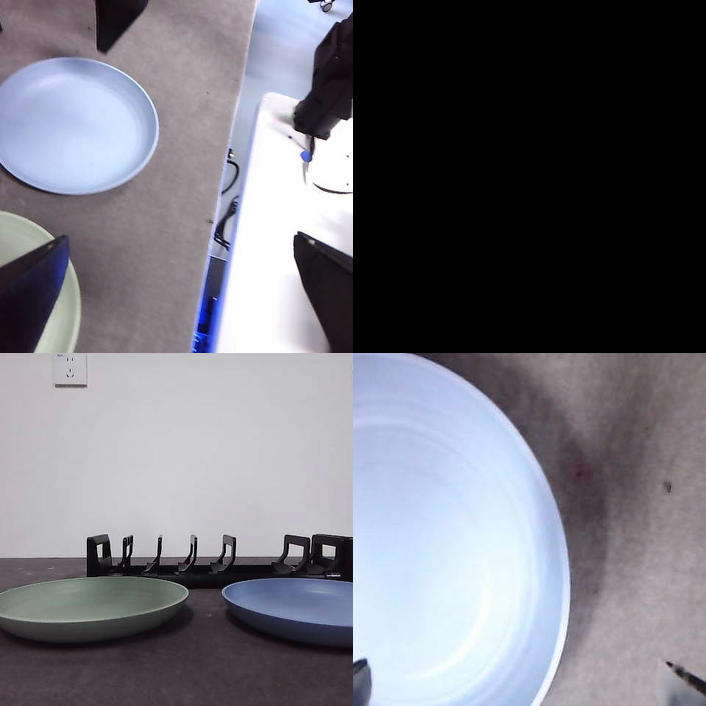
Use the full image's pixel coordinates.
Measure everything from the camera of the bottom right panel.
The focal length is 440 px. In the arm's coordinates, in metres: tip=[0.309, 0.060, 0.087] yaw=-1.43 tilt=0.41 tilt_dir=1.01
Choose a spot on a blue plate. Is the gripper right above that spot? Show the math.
Blue plate: pixel (388, 558)
Going straight down, the gripper lands at: (567, 630)
Error right in the picture ≈ -0.096 m
Error up in the picture ≈ 0.029 m
Picture right, in the arm's axes = (cos(yaw), sin(yaw)) = (cos(-1.43), sin(-1.43)) = (0.140, -0.990)
Picture up, in the arm's axes = (-sin(yaw), cos(yaw)) = (0.990, 0.140)
Move = error right × picture right + error up × picture up = -0.096 × (0.140, -0.990) + 0.029 × (0.990, 0.140) = (0.015, 0.099) m
New position = tip + move = (0.309, 0.060) + (0.015, 0.099) = (0.324, 0.159) m
Length of the move = √(0.015² + 0.099²) = 0.100 m
Lined up (within 0.02 m)? 0.100 ≥ 0.02, so no
